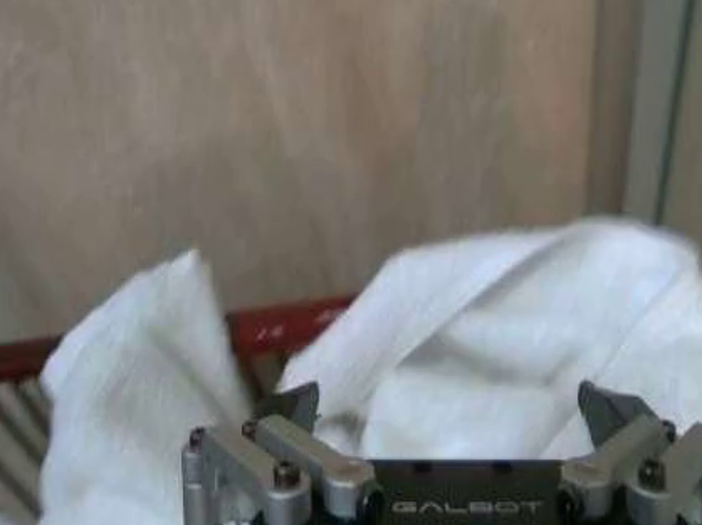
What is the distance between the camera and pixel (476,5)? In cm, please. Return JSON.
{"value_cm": 26.4}

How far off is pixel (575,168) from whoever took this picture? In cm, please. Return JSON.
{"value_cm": 31.9}

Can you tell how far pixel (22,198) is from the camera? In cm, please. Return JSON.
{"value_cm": 30.0}

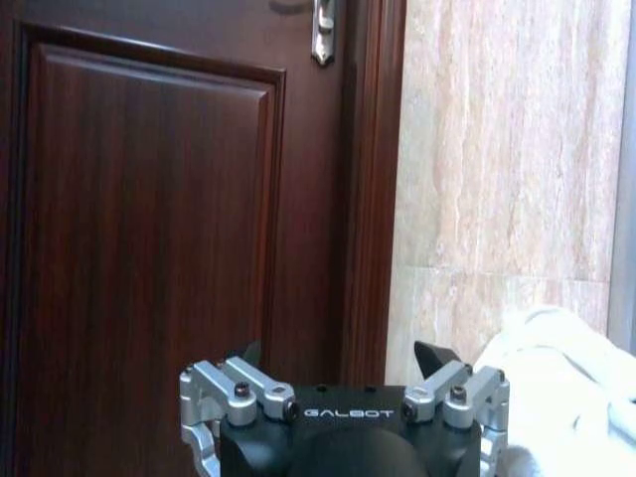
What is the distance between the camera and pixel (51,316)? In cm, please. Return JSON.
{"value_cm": 53.7}

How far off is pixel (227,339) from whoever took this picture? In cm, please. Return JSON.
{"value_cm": 59.8}

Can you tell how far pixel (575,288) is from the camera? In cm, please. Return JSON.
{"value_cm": 63.6}

